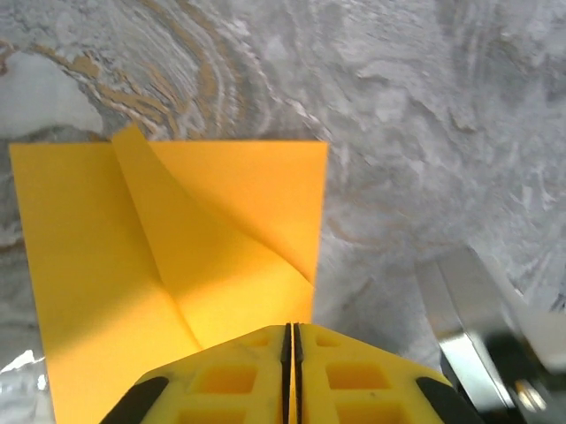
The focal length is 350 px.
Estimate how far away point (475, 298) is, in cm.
10.9
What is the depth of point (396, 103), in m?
0.16
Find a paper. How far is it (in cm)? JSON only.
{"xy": [170, 247], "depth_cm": 10.5}
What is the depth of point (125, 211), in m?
0.10
